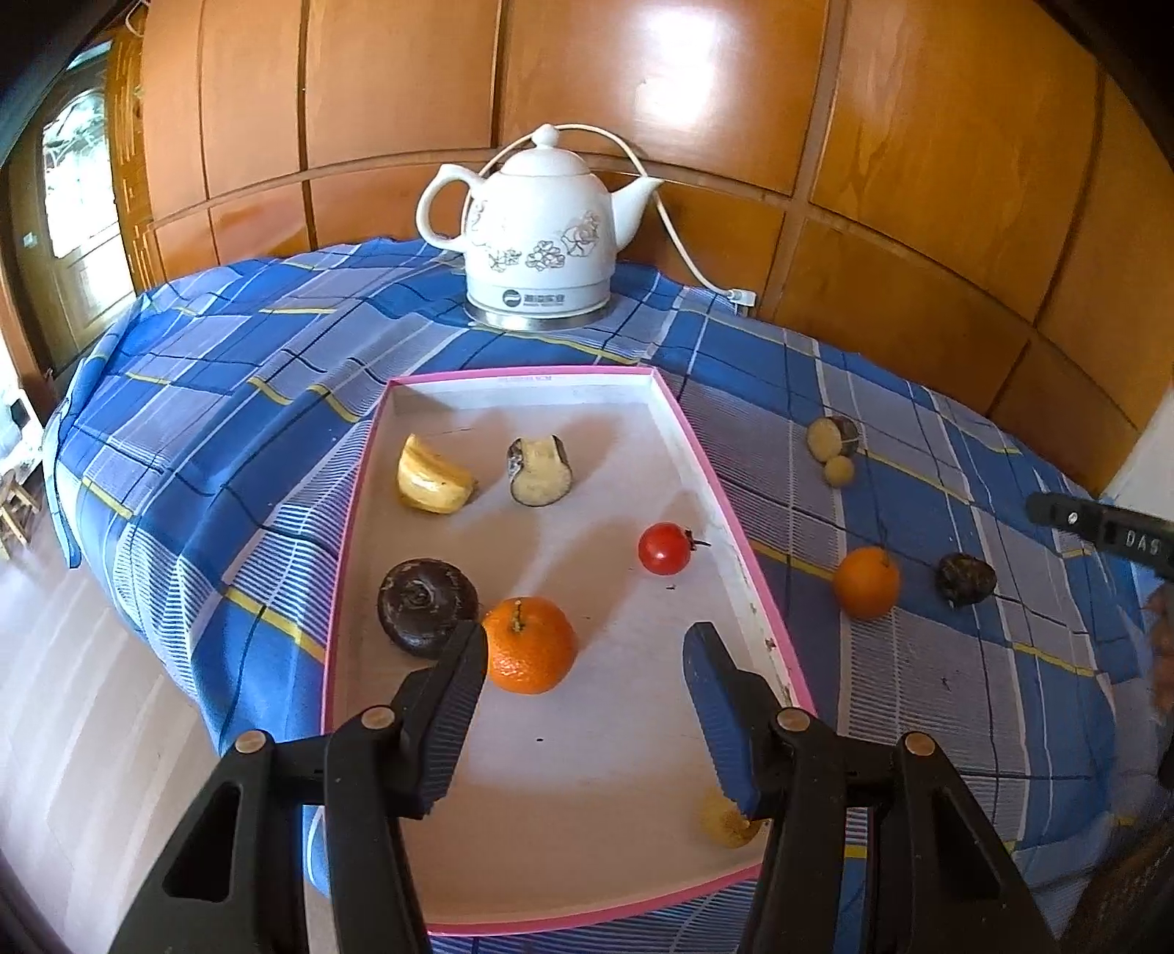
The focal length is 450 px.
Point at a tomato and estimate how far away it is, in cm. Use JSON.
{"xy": [666, 548], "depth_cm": 21.2}
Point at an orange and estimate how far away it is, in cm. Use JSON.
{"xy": [527, 630], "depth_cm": 16.2}
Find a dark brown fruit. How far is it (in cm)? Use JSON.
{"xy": [425, 597], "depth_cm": 17.9}
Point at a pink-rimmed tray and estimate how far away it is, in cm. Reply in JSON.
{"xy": [564, 820], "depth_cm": 14.5}
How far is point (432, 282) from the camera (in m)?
0.450
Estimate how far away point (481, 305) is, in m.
0.399
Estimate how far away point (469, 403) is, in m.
0.301
